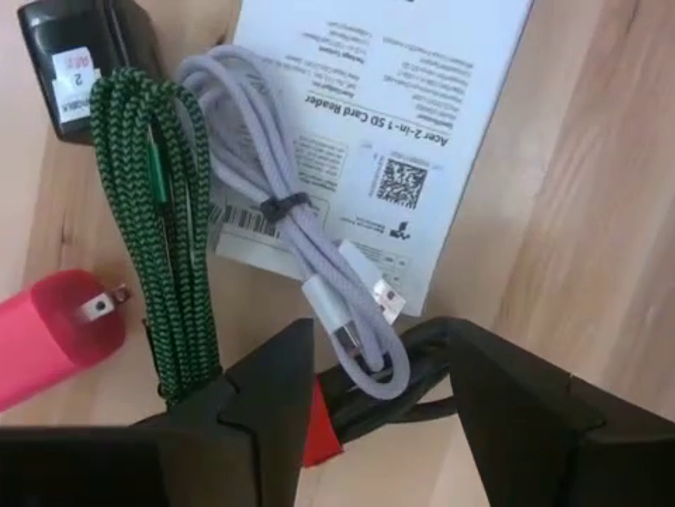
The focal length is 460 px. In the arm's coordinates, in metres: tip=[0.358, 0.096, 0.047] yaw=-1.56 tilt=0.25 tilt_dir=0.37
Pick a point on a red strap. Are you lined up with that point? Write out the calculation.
Red strap: pixel (324, 445)
Going straight down, the gripper lands at: (383, 316)
Error right in the image ≈ -0.017 m
Error up in the image ≈ -0.042 m
Image right, in the arm's axes = (cos(yaw), sin(yaw)) = (cos(-1.56), sin(-1.56)) = (0.011, -1.000)
Image up, in the arm's axes = (-sin(yaw), cos(yaw)) = (1.000, 0.011)
Move = error right · image right + error up · image up = -0.017 · (0.011, -1.000) + (-0.042) · (1.000, 0.011) = (-0.042, 0.017) m
Target = tip + move = (0.358, 0.096) + (-0.042, 0.017) = (0.316, 0.113) m
Length of the move = √((-0.042)² + 0.017²) = 0.045 m
Lined up (within 0.02 m)? 0.045 ≥ 0.02, so no
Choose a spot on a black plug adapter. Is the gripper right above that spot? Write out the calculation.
Black plug adapter: pixel (89, 35)
Going straight down, the gripper lands at: (383, 316)
Error right in the image ≈ -0.087 m
Error up in the image ≈ 0.080 m
Image right, in the arm's axes = (cos(yaw), sin(yaw)) = (cos(-1.56), sin(-1.56)) = (0.011, -1.000)
Image up, in the arm's axes = (-sin(yaw), cos(yaw)) = (1.000, 0.011)
Move = error right · image right + error up · image up = -0.087 · (0.011, -1.000) + 0.080 · (1.000, 0.011) = (0.079, 0.088) m
Target = tip + move = (0.358, 0.096) + (0.079, 0.088) = (0.437, 0.184) m
Length of the move = √(0.079² + 0.088²) = 0.118 m
Lined up (within 0.02 m)? 0.118 ≥ 0.02, so no
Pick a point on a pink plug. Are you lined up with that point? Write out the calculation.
Pink plug: pixel (51, 331)
Going straight down, the gripper lands at: (383, 316)
Error right in the image ≈ -0.106 m
Error up in the image ≈ -0.010 m
Image right, in the arm's axes = (cos(yaw), sin(yaw)) = (cos(-1.56), sin(-1.56)) = (0.011, -1.000)
Image up, in the arm's axes = (-sin(yaw), cos(yaw)) = (1.000, 0.011)
Move = error right · image right + error up · image up = -0.106 · (0.011, -1.000) + (-0.010) · (1.000, 0.011) = (-0.011, 0.106) m
Target = tip + move = (0.358, 0.096) + (-0.011, 0.106) = (0.347, 0.202) m
Length of the move = √((-0.011)² + 0.106²) = 0.107 m
Lined up (within 0.02 m)? 0.107 ≥ 0.02, so no
